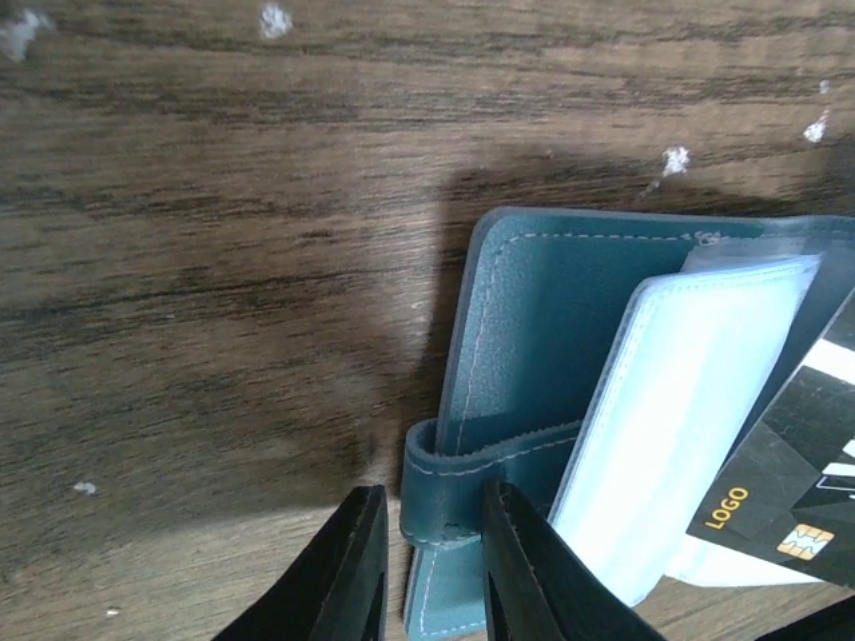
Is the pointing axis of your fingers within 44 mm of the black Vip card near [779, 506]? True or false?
False
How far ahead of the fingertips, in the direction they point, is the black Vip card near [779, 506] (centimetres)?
1.7
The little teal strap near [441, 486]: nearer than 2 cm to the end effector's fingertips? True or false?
True
